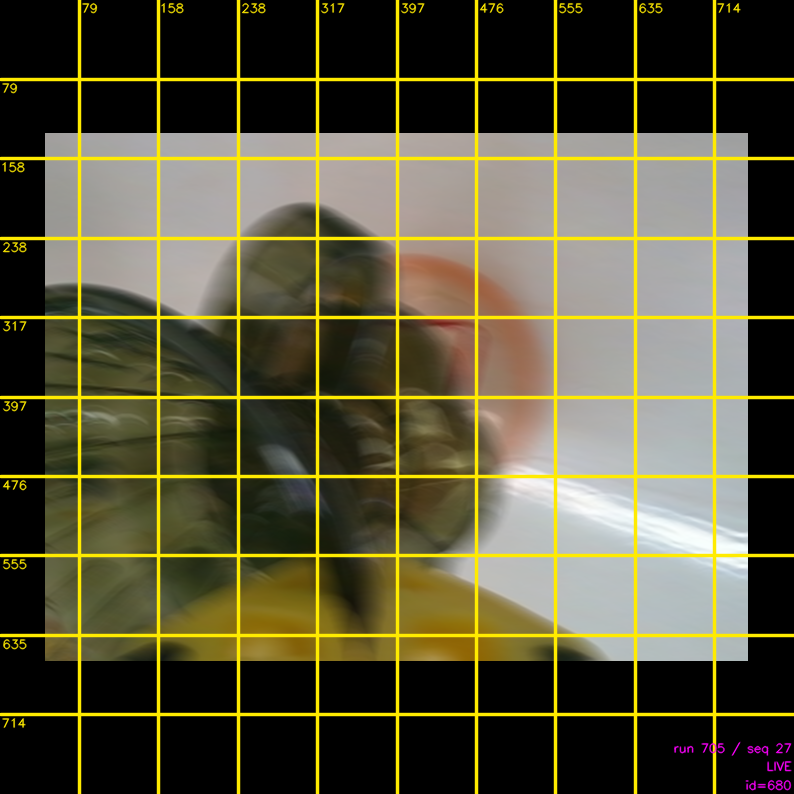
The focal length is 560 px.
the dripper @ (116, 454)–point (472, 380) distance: 147mm
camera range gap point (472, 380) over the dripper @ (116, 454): 106mm
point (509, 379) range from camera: 232mm
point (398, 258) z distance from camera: 236mm
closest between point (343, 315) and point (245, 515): point (343, 315)
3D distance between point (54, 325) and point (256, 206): 178mm
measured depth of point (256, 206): 259mm
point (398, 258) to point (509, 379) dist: 68mm
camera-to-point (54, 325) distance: 99mm
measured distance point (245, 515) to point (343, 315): 58mm
